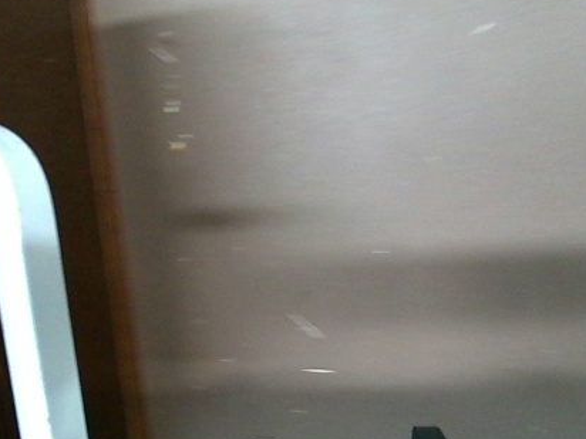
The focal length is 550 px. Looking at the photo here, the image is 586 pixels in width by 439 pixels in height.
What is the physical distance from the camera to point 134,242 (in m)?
0.270

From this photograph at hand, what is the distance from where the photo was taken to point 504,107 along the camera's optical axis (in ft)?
0.749

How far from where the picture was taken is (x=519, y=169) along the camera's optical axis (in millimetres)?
230

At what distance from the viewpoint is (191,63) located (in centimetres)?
25.3

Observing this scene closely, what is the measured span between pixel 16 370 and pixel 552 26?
0.222 metres

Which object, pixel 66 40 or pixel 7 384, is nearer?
pixel 7 384

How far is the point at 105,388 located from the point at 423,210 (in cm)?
16.5

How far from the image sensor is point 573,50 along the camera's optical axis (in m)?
0.220

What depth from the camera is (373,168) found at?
0.242 meters

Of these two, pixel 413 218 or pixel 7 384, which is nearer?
pixel 7 384

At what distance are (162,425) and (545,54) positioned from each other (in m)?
0.248

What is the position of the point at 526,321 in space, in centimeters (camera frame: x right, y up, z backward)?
(10.1, -4.4, -23.7)

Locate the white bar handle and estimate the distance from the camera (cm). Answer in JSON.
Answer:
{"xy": [29, 316], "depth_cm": 10.9}

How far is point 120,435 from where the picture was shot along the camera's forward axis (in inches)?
10.21

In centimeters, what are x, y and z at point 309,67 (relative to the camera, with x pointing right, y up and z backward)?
(0.7, 6.6, -24.3)

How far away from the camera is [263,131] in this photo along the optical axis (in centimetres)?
25.0

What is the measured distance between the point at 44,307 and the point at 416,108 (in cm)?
17.4

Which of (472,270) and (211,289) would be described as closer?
(472,270)
